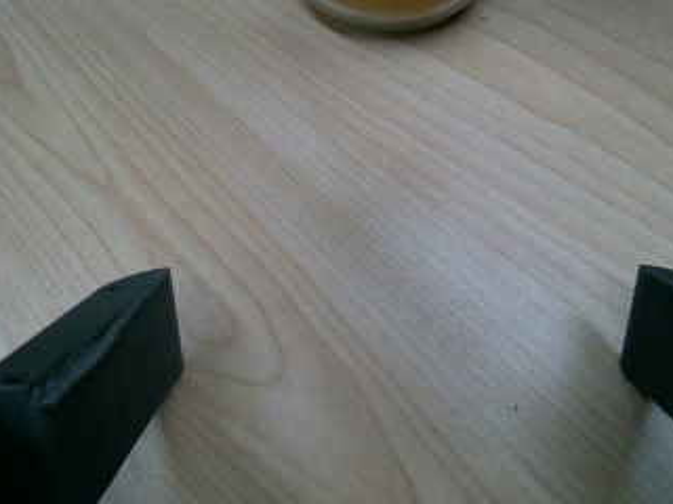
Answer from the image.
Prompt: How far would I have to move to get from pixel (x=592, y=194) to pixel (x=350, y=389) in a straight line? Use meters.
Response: Around 0.082 meters, point to point.

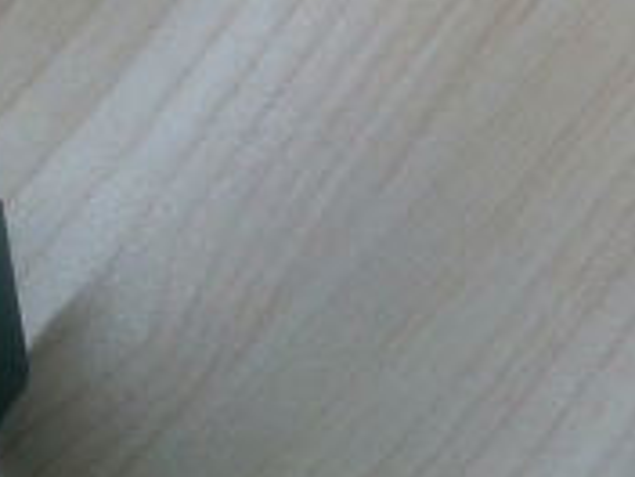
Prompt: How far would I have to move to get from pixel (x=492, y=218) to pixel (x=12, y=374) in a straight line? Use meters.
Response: Around 0.075 meters, point to point.

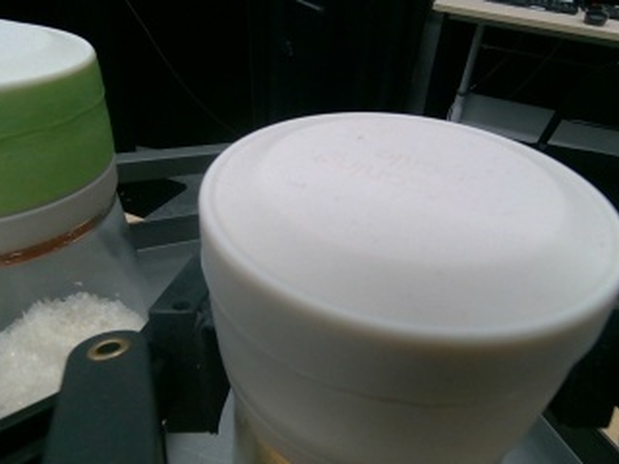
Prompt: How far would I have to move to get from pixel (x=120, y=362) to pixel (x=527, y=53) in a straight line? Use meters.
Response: Around 2.003 meters, point to point.

